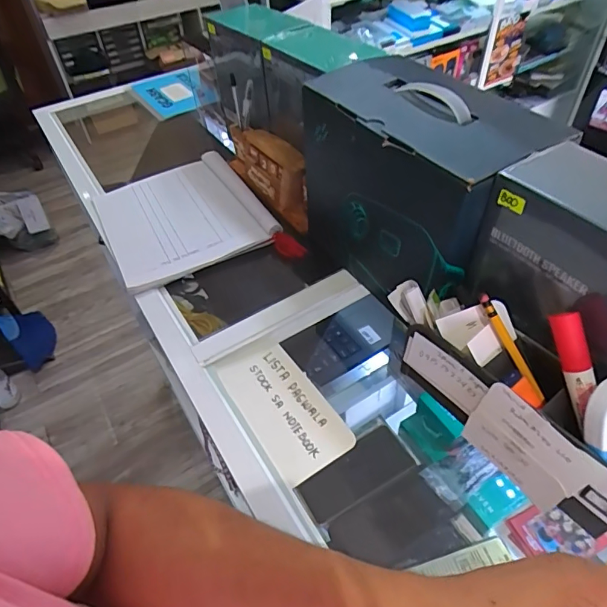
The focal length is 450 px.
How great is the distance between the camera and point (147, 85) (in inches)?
36.86

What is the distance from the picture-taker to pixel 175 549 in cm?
29.6

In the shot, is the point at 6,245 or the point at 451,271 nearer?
the point at 451,271

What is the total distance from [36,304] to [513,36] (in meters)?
2.327

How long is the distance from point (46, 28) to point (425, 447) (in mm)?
1849

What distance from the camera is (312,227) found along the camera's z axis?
0.605m

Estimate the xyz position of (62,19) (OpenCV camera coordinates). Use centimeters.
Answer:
(-80.8, -95.2, 149.9)

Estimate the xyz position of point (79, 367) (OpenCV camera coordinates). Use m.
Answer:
(-0.848, 0.244, 1.696)

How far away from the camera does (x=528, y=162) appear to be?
344 mm

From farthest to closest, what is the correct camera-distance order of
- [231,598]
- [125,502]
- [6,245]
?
[6,245] > [125,502] > [231,598]

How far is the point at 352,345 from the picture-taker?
785mm

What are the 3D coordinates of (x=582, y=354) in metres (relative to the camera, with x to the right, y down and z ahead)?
(0.200, 0.037, 0.321)

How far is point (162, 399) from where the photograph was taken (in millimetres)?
1648

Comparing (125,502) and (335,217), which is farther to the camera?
(335,217)

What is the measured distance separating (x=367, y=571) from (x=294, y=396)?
20.9cm

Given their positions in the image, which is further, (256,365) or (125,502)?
(256,365)

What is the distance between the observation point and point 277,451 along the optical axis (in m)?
0.418

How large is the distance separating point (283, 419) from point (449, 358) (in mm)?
171

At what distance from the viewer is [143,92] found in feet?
3.149

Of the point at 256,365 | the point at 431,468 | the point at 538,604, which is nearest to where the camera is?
the point at 538,604

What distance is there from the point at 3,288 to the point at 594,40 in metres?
2.830

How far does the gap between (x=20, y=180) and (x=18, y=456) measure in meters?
2.332

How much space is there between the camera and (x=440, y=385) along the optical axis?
403 mm
